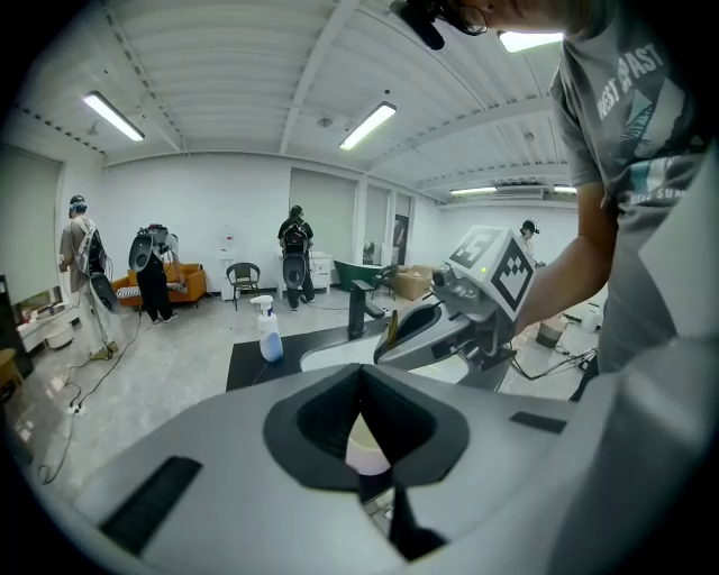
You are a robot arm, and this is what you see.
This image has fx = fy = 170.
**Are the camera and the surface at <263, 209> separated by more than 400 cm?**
no

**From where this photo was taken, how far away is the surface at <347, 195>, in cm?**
about 366.2 cm

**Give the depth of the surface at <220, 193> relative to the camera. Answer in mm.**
about 2297 mm

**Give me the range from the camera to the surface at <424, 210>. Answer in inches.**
about 190.1 in

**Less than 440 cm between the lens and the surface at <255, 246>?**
yes

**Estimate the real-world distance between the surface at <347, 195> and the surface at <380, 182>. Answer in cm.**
about 99.8 cm

